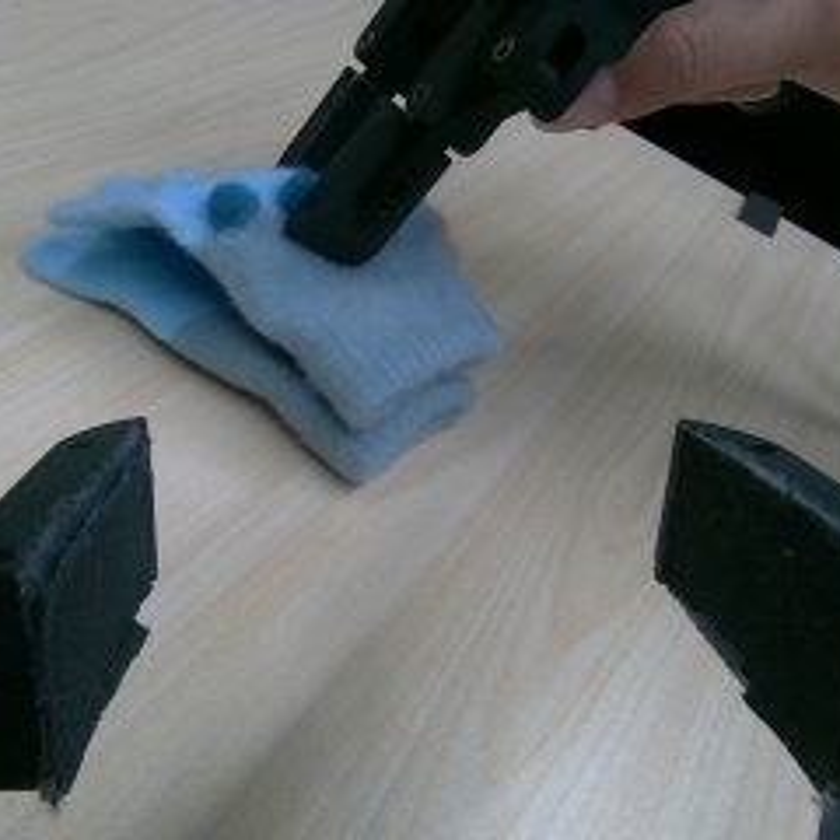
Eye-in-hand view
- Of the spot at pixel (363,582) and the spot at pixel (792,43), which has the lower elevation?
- the spot at pixel (363,582)
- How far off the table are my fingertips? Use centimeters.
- around 6.8cm
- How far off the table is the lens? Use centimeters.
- around 15.0cm
